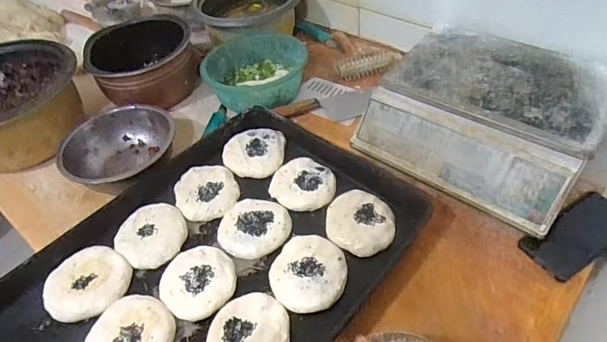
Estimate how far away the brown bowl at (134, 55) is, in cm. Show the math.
Edge pixels: (83, 61), (199, 61)
Physical size ≈ 25.8 cm
Size in the image = 199 − 83 = 116 px
Focal length ≈ 430 px
Distance = focal length × physical size / size in the image = 430 × 25.8 / 116 = 95.6 cm
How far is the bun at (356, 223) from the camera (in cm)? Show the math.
Edge pixels: (325, 223), (395, 223)
Physical size ≈ 10.4 cm
Size in the image = 395 − 325 = 70 px
Distance = focal length × physical size / size in the image = 430 × 10.4 / 70 = 63.9 cm
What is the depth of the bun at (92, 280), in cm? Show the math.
Edge pixels: (49, 314), (122, 256)
Physical size ≈ 13.3 cm
Size in the image = √((122 − 49)² + (314 − 256)²) = 93 px
Distance = focal length × physical size / size in the image = 430 × 13.3 / 93 = 61.5 cm
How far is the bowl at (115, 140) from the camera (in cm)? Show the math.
Edge pixels: (60, 172), (173, 119)
Physical size ≈ 22.3 cm
Size in the image = √((173 − 60)² + (172 − 119)²) = 125 px
Distance = focal length × physical size / size in the image = 430 × 22.3 / 125 = 76.7 cm
